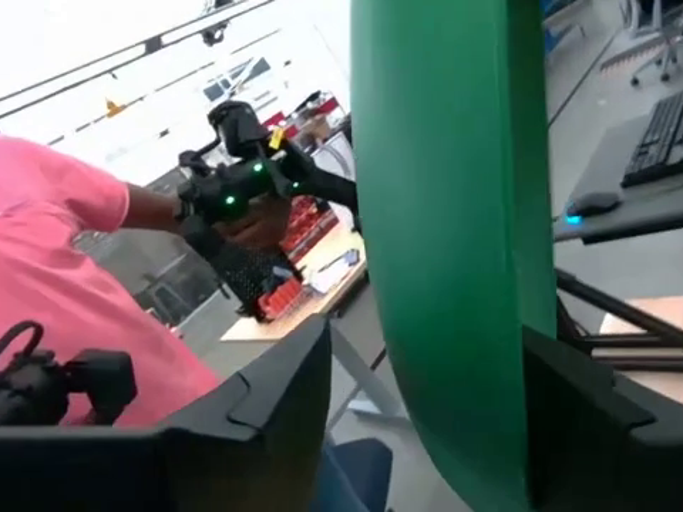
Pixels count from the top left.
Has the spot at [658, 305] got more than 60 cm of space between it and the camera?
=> yes
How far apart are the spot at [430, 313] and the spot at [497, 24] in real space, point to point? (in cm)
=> around 5.1 cm
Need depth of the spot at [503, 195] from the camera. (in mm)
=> around 73 mm
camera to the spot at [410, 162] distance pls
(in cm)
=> around 8.6 cm
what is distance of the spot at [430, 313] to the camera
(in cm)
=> around 8.9 cm
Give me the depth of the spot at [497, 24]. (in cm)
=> around 6.9 cm
